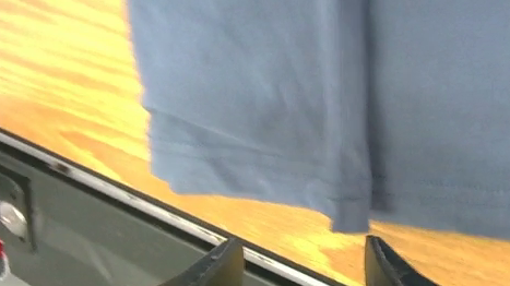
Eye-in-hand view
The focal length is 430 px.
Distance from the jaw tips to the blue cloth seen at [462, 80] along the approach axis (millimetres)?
approx. 53 mm

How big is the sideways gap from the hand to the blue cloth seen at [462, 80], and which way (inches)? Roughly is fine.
right: 2 in

